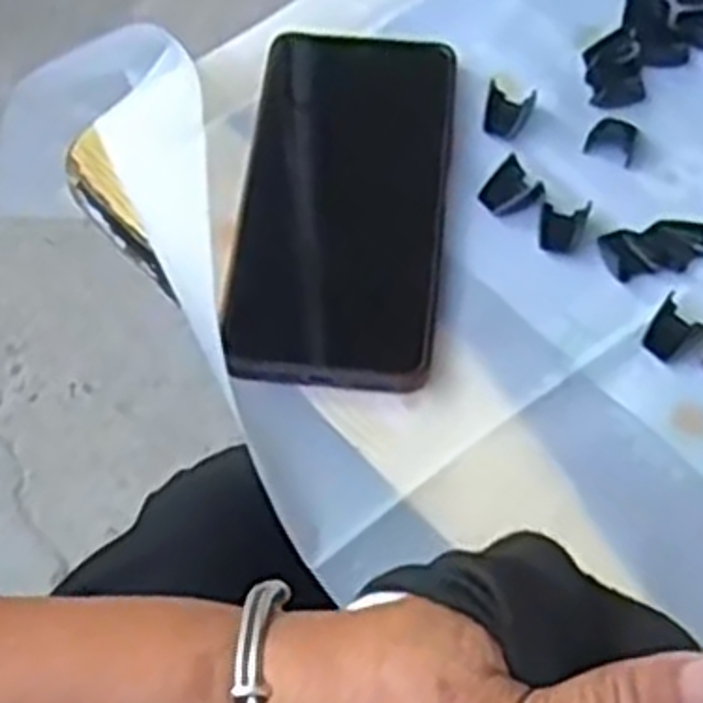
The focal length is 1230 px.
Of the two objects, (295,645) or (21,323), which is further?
(21,323)

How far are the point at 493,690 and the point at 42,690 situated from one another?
10.5 centimetres

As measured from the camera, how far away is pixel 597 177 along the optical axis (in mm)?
492

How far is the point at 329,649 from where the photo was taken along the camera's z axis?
0.936 feet

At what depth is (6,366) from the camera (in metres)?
0.99

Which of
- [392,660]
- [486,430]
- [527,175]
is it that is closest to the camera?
[392,660]

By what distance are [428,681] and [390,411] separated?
0.577 ft

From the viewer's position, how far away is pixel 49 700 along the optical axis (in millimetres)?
280

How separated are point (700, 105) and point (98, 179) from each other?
0.25 m

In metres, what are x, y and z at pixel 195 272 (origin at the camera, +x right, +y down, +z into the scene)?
(-0.058, -0.029, 0.461)

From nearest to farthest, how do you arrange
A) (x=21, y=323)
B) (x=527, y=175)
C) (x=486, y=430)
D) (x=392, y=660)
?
1. (x=392, y=660)
2. (x=486, y=430)
3. (x=527, y=175)
4. (x=21, y=323)

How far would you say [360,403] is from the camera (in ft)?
1.44

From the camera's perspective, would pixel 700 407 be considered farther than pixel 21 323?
No

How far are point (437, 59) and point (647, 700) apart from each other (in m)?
0.33

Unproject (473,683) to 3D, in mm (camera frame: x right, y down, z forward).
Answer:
(27, 74, 269)

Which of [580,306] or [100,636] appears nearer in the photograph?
[100,636]

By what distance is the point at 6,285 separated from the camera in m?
1.02

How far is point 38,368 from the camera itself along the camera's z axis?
3.267ft

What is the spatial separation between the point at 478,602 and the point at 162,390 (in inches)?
28.96

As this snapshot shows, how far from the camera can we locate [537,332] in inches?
17.76

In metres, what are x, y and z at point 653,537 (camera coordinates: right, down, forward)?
(0.100, 0.062, 0.408)

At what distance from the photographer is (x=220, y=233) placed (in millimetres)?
471

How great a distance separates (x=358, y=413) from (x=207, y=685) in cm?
16.9
